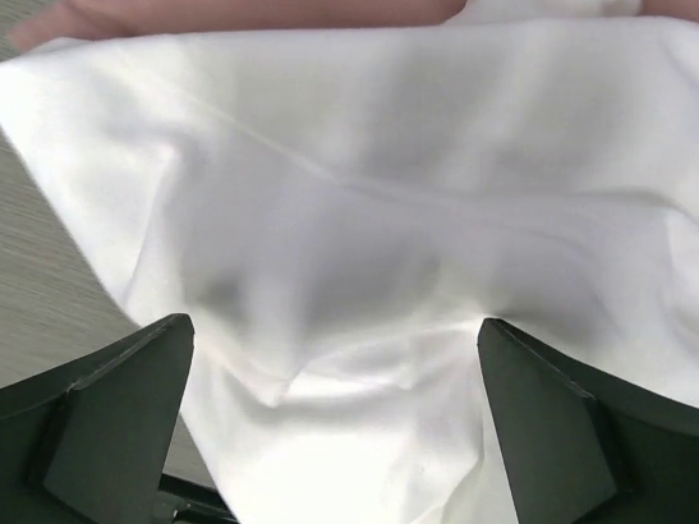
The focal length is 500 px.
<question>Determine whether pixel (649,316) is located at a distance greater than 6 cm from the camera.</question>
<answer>Yes</answer>
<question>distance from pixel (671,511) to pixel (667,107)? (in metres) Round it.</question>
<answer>0.10 m</answer>
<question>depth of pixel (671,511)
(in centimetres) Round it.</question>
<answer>6 cm</answer>
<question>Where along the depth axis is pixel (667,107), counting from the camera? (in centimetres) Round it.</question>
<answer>12 cm</answer>
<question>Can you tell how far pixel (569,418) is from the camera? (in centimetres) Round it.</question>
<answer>9 cm</answer>
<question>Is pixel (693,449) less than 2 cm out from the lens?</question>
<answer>No</answer>
